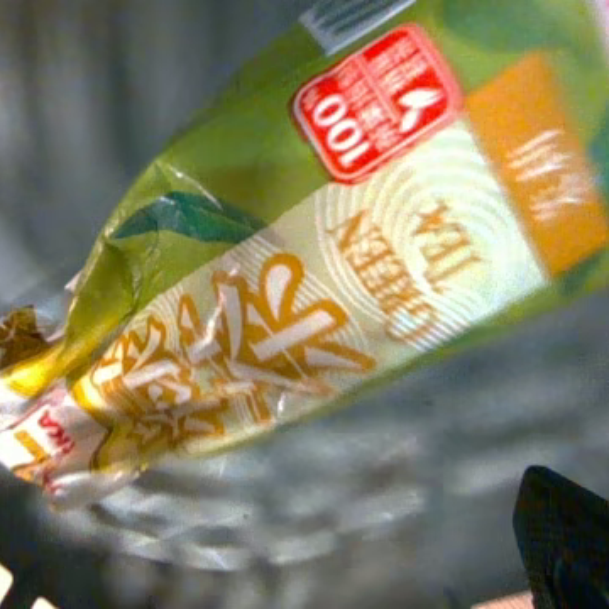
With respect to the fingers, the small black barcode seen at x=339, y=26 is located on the right.
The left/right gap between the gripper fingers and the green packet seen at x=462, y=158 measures 2.4 centimetres to the right.
